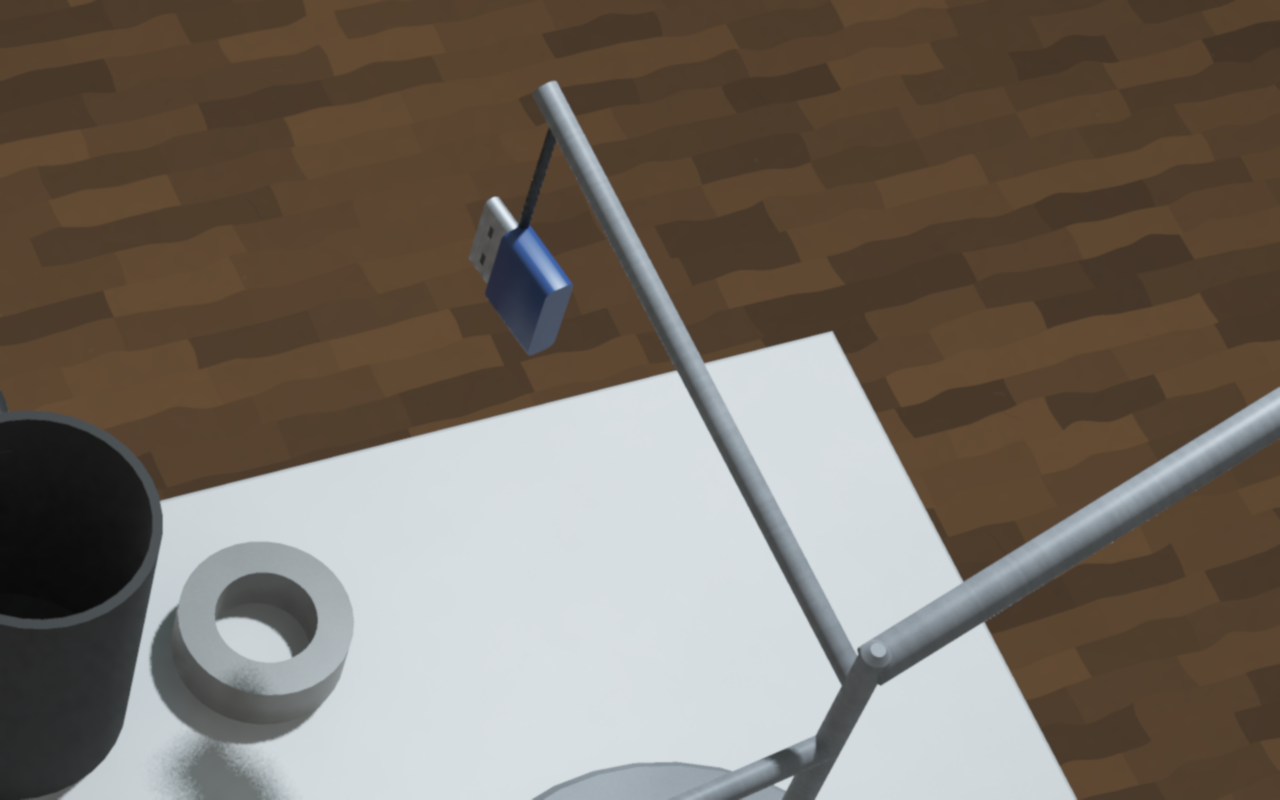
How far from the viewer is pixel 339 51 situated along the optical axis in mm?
2401

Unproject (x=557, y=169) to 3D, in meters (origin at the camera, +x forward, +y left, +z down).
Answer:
(2.385, 0.053, -0.148)

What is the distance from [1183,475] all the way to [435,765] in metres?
0.294

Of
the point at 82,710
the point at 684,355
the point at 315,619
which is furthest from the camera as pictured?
the point at 315,619

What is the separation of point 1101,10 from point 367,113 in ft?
1.752

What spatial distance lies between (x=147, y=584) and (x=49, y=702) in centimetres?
4.8

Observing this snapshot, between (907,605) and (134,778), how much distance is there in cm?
26.3

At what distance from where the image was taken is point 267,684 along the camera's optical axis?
3.709 feet

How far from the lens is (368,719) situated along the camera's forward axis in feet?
3.783

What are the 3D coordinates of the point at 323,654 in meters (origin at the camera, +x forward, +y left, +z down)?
(1.140, 0.097, 0.078)

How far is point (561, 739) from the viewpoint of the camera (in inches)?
45.81

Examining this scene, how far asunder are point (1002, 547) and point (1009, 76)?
0.378 meters

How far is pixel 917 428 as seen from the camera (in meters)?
2.333

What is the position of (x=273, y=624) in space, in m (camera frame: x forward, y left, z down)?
(1.164, 0.115, 0.070)

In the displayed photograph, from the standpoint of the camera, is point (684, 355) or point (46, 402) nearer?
point (684, 355)

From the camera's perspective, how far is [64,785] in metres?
1.116

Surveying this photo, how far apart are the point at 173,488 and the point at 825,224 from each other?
1.575 ft

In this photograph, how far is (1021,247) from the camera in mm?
2432

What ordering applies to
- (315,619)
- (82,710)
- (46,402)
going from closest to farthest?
(82,710) → (315,619) → (46,402)

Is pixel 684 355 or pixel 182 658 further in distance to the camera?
pixel 182 658

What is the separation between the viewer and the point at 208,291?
2.276m

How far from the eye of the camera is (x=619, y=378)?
230.5 cm
